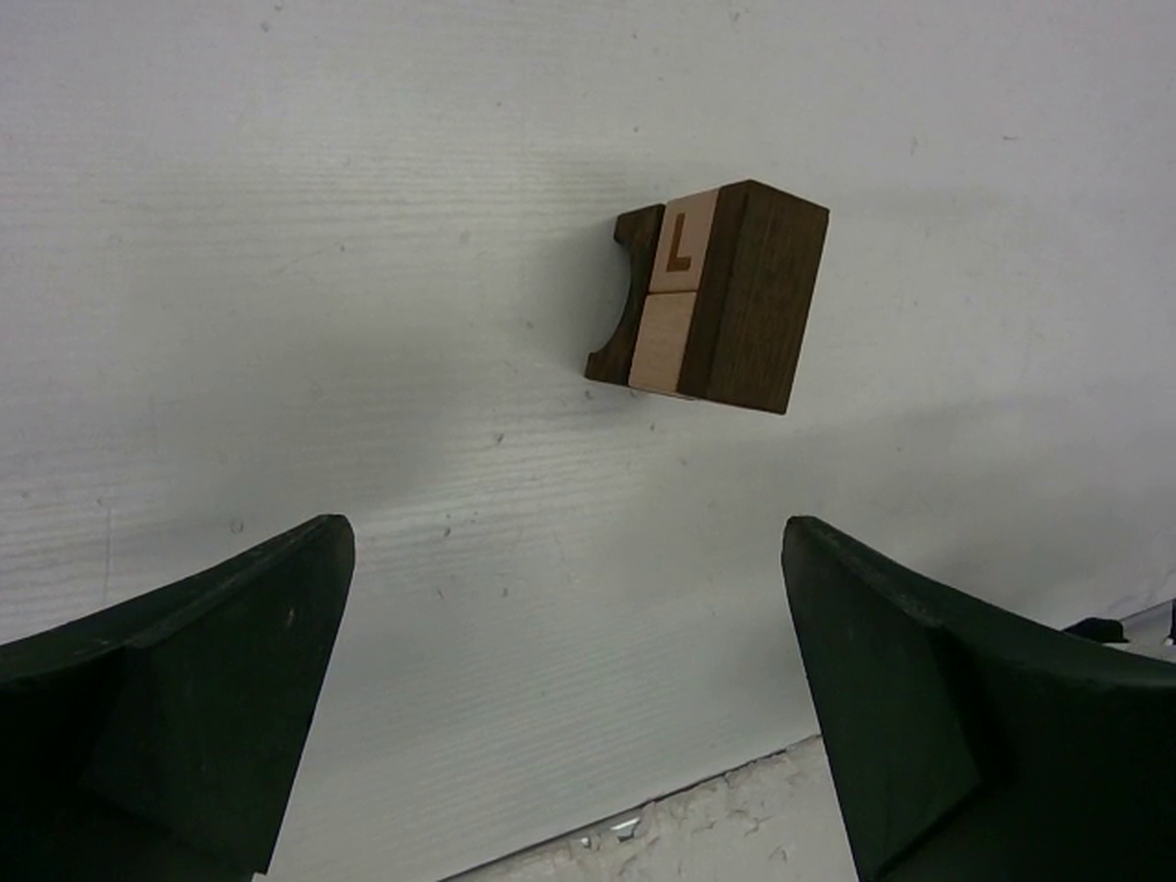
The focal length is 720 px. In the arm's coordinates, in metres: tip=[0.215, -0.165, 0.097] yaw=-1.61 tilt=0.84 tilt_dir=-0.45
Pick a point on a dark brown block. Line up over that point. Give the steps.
Dark brown block: pixel (754, 271)
Going straight down, the gripper lands at: (446, 492)
Gap right in the image ≈ 0.068 m
Gap up in the image ≈ 0.069 m
Image right, in the arm's axes = (cos(yaw), sin(yaw)) = (cos(-1.61), sin(-1.61)) = (-0.039, -0.999)
Image up, in the arm's axes = (-sin(yaw), cos(yaw)) = (0.999, -0.039)
Move = gap right × image right + gap up × image up = 0.068 × (-0.039, -0.999) + 0.069 × (0.999, -0.039) = (0.066, -0.071) m
New position = tip + move = (0.215, -0.165) + (0.066, -0.071) = (0.281, -0.236) m
Distance to move = √(0.066² + (-0.071)²) = 0.097 m
Lined up to begin with (within 0.02 m)? 0.097 ≥ 0.02, so no
